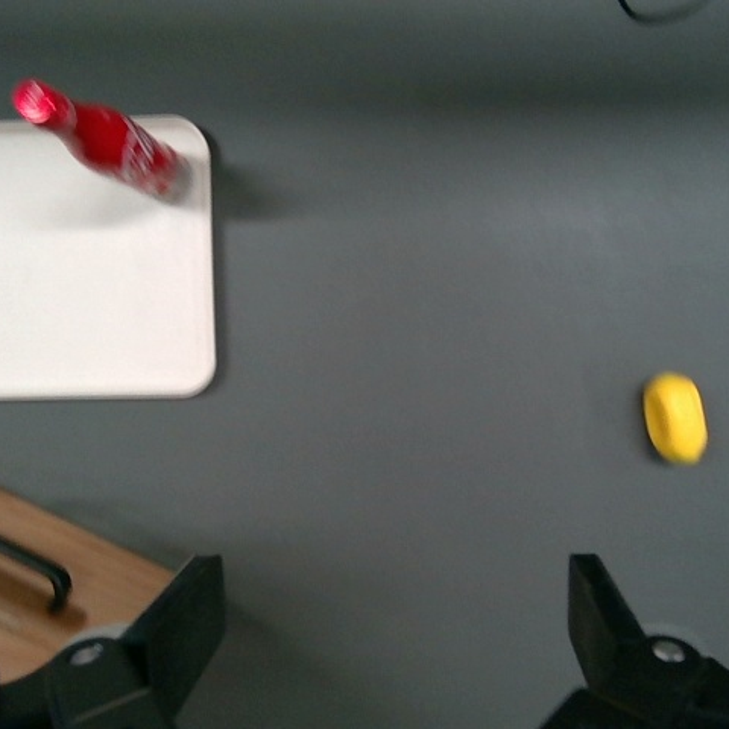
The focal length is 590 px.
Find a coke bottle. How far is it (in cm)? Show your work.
Position in the image: (105, 137)
Edge pixels: (80, 163), (108, 108)
Span in the image = √((108 − 80)² + (163 − 108)²) = 62 px
Actual span ≈ 4.8 cm
Depth = focal length × actual span / span in the image = 590 × 4.8 / 62 = 45.7 cm
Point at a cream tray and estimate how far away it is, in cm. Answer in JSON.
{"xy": [56, 290], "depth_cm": 57.4}
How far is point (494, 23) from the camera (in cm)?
56.5
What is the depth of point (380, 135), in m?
0.569
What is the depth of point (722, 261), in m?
0.575
